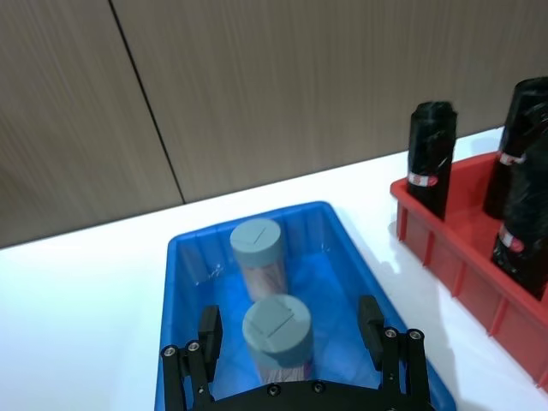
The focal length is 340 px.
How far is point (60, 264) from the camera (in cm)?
46.1
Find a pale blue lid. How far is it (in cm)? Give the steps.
Location: (255, 240)
Opposite edges: (231, 244), (281, 241)
Apparent size = √((281 − 231)² + (244 − 241)²) = 50 px
Actual size ≈ 4.5 cm
Distance = focal length × actual size / apparent size = 340 × 4.5 / 50 = 30.6 cm
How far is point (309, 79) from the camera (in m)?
0.49
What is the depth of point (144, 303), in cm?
38.3
